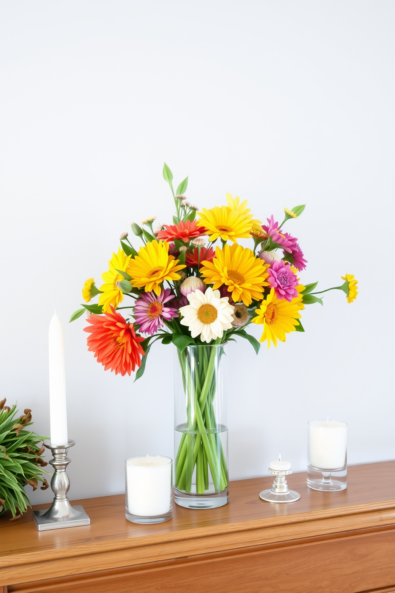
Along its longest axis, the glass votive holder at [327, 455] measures 11.6 centimetres.
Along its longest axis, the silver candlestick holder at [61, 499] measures 12.0 centimetres.
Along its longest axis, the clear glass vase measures 24.3 centimetres.
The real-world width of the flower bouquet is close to 44.8 centimetres.
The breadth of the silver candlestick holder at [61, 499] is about 6.7 centimetres.
